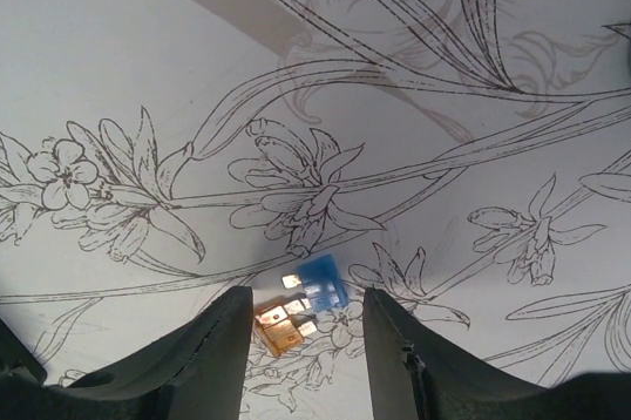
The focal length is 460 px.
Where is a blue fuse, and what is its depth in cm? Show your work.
Position in the image: (323, 284)
Edge pixels: (306, 292), (340, 278)
Span in pixels = sqrt((340 - 306)^2 + (292 - 278)^2) = 37 px
True span ≈ 1.3 cm
Distance = focal length * true span / span in pixels = 460 * 1.3 / 37 = 16.2 cm
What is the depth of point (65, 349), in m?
0.165
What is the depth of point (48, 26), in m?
0.124
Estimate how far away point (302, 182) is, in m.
0.144
